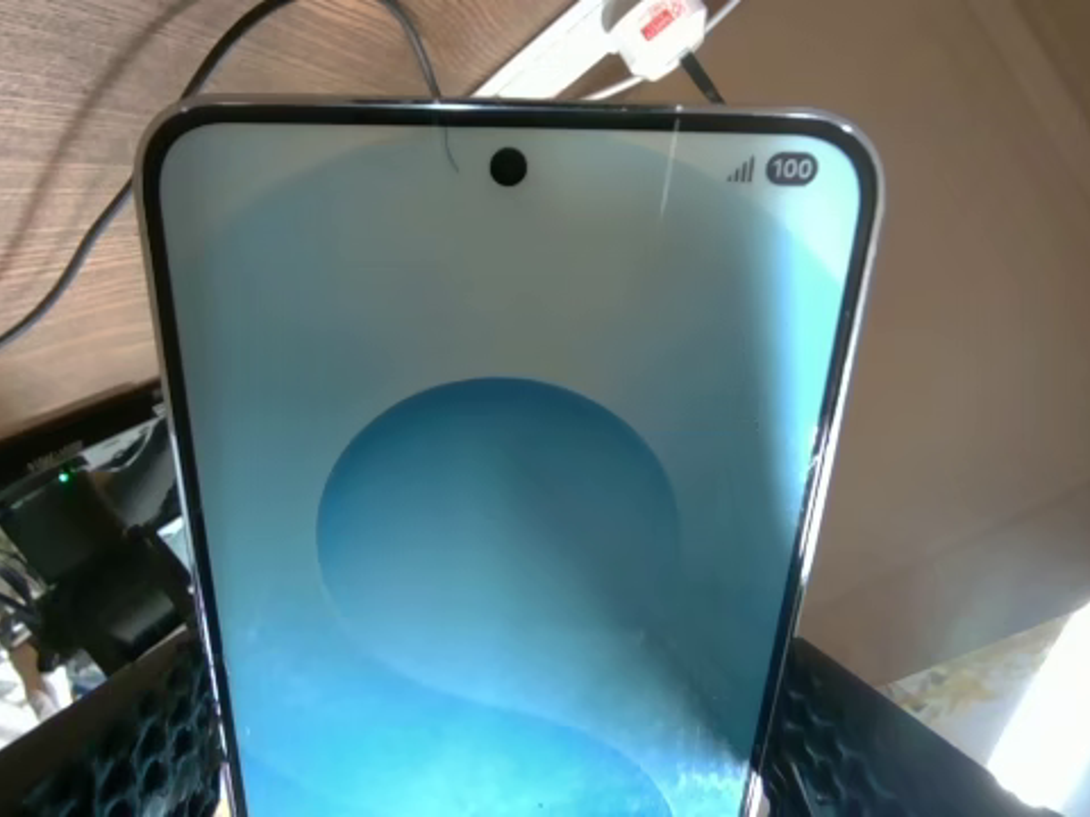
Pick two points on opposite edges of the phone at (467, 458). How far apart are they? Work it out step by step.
Real span ≈ 7.0 cm
Opposite edges: (178, 458), (829, 458)
Span in pixels = 829 - 178 = 651 px
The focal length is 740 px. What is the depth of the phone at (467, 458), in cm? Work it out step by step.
Depth = focal length · real span / span in pixels = 740 · 7.0 / 651 = 8.0 cm
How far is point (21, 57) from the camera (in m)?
0.181
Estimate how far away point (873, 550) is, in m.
0.866
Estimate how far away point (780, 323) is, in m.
0.074
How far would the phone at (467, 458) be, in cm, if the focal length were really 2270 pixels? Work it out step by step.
Depth = focal length · real span / span in pixels = 2270 · 7.0 / 651 = 24.4 cm
